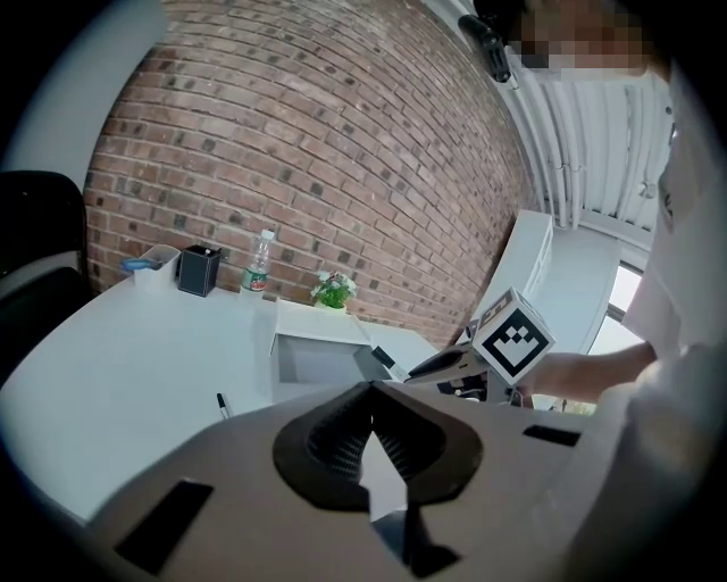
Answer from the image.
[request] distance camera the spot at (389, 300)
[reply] 0.824 m
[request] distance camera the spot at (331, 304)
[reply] 0.545 m
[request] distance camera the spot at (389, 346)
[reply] 0.640 m
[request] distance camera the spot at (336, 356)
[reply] 0.424 m
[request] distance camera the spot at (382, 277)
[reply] 0.752 m
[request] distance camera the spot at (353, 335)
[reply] 0.435 m
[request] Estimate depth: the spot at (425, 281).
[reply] 0.891 m
